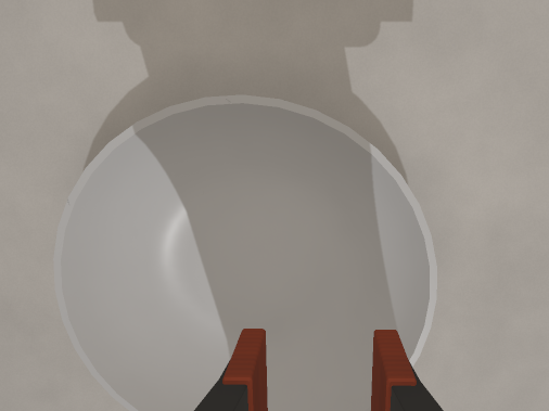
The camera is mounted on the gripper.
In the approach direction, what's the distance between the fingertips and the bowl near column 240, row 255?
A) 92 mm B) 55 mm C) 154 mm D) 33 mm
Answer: A
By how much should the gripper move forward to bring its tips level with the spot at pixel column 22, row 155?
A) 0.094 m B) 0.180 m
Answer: A
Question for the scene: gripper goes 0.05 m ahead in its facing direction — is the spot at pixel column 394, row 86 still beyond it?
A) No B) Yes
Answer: B
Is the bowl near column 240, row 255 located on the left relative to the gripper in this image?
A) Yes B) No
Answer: A
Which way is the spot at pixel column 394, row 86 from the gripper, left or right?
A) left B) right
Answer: B
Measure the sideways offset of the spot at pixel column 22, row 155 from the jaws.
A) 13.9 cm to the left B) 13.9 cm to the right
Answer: A
